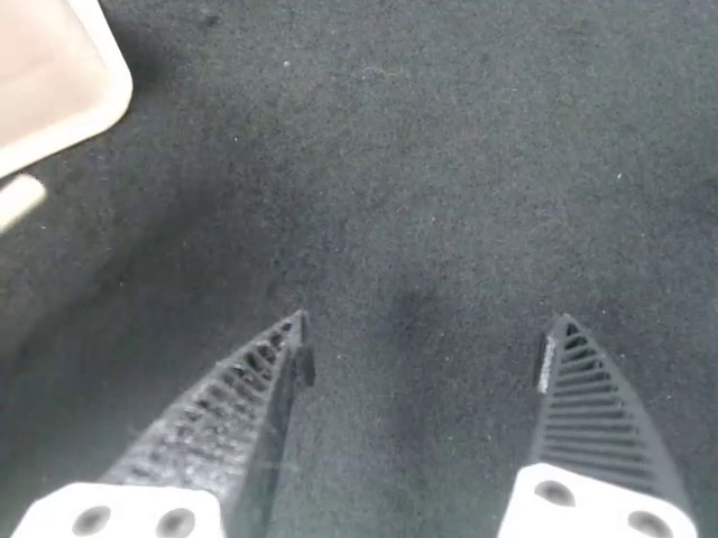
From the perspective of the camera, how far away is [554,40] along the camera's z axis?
0.185 meters

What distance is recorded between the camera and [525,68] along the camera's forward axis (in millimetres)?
184

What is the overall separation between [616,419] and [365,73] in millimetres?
145

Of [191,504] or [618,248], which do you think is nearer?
[191,504]

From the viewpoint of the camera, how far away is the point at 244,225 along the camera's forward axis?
0.578ft

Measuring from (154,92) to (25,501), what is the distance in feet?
0.475

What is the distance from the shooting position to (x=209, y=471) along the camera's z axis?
7.7cm

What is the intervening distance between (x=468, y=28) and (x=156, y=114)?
0.390 ft

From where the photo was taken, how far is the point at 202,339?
16.9 cm

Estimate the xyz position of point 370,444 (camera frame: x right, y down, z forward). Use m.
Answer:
(0.006, 0.057, 0.160)

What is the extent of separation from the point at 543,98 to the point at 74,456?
0.198 metres

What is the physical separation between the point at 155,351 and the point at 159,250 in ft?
0.113

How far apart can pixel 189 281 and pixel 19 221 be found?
6.6cm

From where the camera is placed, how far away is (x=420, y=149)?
0.179 m

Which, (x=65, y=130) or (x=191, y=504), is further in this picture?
(x=65, y=130)

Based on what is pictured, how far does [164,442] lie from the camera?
0.083 metres

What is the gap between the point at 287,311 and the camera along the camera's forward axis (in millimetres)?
169

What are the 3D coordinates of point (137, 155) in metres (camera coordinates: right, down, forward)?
(-0.077, -0.039, 0.184)

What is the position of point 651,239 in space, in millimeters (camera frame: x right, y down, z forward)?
(98, -8, 168)

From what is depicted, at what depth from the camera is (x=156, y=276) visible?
0.174 metres

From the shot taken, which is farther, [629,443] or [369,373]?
[369,373]
